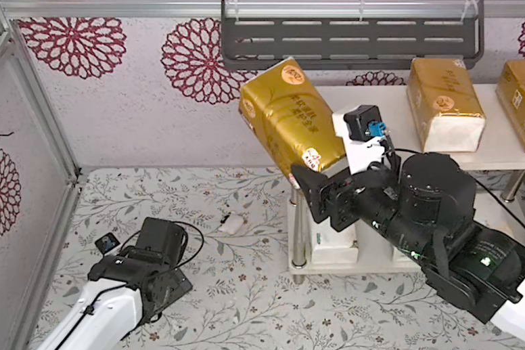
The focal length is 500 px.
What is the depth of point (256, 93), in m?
0.629
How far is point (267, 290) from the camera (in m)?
1.026
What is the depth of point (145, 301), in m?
0.609
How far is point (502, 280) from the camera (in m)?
0.478
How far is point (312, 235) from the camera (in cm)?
96.6
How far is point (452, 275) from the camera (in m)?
0.490
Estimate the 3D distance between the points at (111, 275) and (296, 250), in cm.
41.8
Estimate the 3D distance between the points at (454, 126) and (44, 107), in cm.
87.3
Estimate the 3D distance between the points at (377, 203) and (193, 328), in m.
0.550
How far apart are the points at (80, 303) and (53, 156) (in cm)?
77.6
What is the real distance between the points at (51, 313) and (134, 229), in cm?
24.4
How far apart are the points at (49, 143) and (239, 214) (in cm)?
48.4
